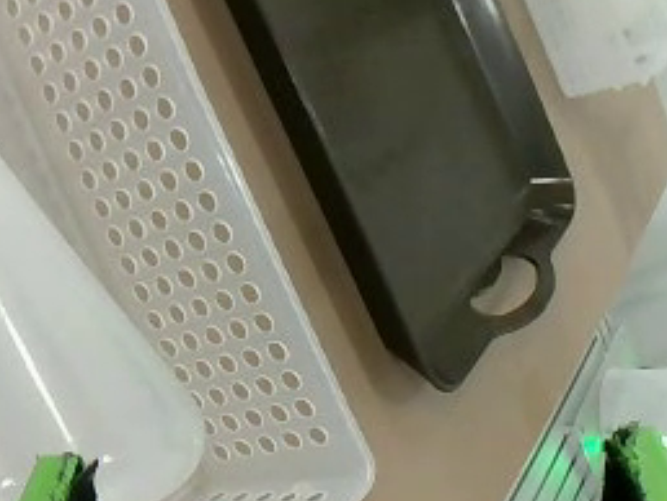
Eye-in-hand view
[request] How far is the spot at (112, 437) from me, looking through this camera?
[reply] Depth: 24.0 centimetres.
[request] What's the camera depth reading for the spot at (570, 414)?
[reply] 102.4 centimetres from the camera.
[request] Camera distance of the spot at (479, 231)?
[reply] 60.8 centimetres from the camera.
[request] From this vantage point, how far off is the spot at (642, 311)?
[reply] Roughly 192.2 centimetres from the viewpoint.
[request] At what distance from the camera does the spot at (378, 220) appear?
[reply] Looks like 51.1 centimetres.
[request] What's the distance to the spot at (228, 238) from the camera position?
[reply] Its depth is about 32.0 centimetres.
